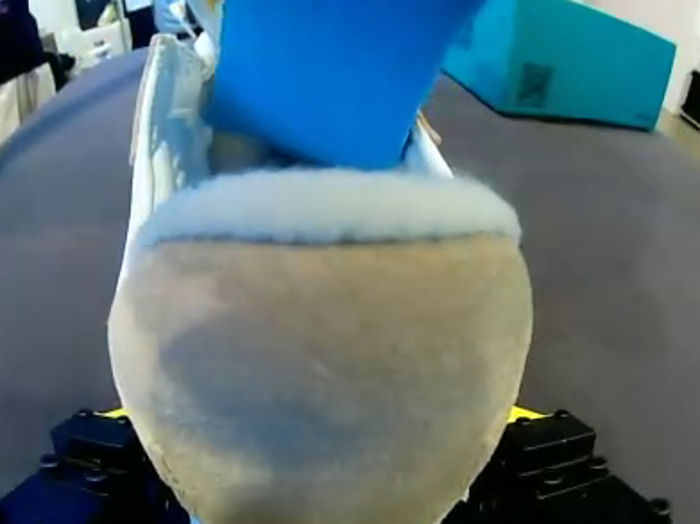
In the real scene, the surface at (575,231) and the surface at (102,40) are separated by 477 centimeters, point to point.
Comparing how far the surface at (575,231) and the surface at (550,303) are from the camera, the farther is the surface at (575,231).
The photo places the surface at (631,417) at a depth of 13 centimeters.
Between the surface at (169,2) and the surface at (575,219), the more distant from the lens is the surface at (169,2).
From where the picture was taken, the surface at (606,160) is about 30 centimeters away.
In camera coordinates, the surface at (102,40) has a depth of 304 centimeters.
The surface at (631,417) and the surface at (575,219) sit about 15 centimeters from each other.
